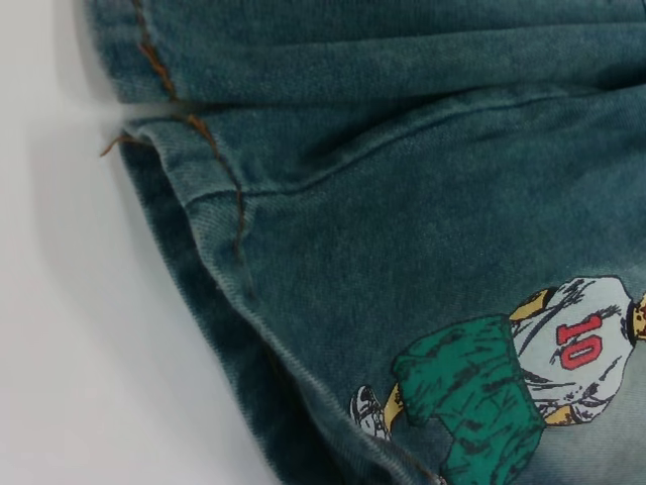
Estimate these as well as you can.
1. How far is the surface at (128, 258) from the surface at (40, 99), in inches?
1.7 inches
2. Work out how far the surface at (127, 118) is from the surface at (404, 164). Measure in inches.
3.1 inches
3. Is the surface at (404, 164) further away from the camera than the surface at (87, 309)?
yes
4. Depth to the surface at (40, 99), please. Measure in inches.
5.9 inches
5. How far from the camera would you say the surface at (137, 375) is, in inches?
6.1 inches
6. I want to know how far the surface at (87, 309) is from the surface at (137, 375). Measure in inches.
0.8 inches
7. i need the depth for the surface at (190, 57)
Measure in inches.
6.2 inches
